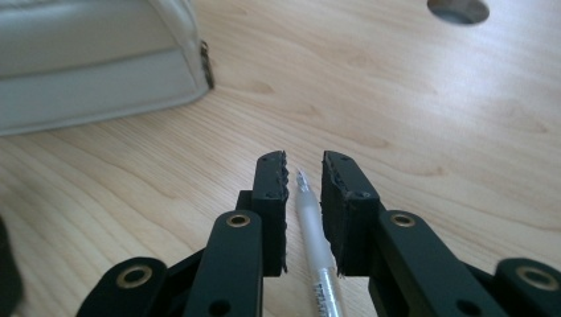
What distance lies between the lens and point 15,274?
0.140 metres

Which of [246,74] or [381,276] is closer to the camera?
[381,276]

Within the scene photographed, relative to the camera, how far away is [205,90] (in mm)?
194

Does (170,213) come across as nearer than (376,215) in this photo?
No

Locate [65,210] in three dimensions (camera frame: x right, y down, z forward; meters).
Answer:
(-0.117, 0.029, 0.156)

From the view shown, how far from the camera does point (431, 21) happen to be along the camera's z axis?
9.14 inches

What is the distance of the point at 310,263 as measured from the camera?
0.136 meters

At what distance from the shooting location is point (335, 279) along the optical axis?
5.11 inches

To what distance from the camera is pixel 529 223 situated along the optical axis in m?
0.148

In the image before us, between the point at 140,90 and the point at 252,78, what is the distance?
7.3cm

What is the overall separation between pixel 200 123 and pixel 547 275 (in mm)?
171

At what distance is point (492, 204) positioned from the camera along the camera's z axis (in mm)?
153

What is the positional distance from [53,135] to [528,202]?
28.2cm

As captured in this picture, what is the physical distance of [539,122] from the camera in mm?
180

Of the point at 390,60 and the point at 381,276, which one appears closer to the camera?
the point at 381,276

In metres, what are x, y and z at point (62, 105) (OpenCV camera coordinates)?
(-0.125, -0.031, 0.165)

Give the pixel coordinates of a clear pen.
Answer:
[315,243]

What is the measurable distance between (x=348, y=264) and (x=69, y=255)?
14.3 cm
